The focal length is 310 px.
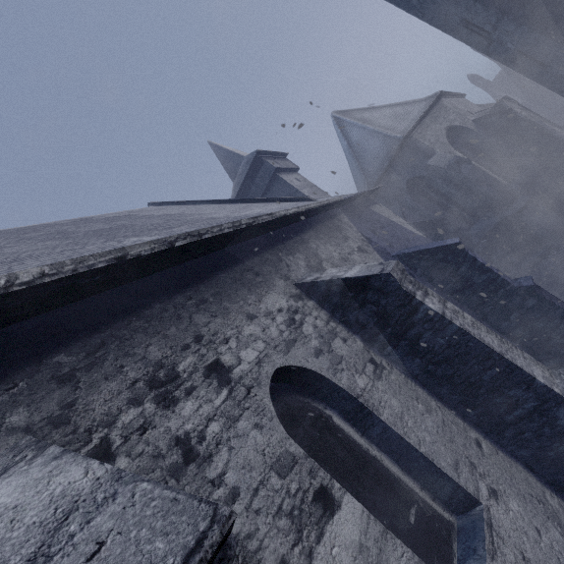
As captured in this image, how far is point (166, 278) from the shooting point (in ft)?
12.8

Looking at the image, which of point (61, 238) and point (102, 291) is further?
point (61, 238)

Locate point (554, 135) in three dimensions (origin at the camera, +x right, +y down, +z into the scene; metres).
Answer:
(10.75, -5.80, 11.91)

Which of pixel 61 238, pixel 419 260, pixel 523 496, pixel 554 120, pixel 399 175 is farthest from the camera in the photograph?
pixel 554 120

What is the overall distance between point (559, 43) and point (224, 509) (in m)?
10.2

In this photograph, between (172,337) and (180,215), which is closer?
(172,337)

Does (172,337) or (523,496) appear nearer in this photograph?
(172,337)

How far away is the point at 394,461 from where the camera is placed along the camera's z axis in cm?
390

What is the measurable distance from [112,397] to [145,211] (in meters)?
9.08

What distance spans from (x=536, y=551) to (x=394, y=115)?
15.9 metres

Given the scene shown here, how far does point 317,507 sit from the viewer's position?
2703mm

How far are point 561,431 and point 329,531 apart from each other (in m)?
3.49

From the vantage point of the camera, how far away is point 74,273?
2.63 m

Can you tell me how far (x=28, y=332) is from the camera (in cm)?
269

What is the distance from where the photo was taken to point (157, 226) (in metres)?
6.70

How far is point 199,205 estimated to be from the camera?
36.6ft

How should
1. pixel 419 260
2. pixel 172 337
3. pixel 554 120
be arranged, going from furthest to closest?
pixel 554 120
pixel 419 260
pixel 172 337

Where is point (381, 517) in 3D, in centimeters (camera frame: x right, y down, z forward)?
(104, 242, 331)

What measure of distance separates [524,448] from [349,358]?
268 cm

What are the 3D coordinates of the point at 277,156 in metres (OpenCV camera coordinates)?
(-0.29, -8.94, 22.07)

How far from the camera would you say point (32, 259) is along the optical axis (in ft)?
14.0

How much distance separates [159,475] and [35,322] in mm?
1666

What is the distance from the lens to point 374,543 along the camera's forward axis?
2696mm
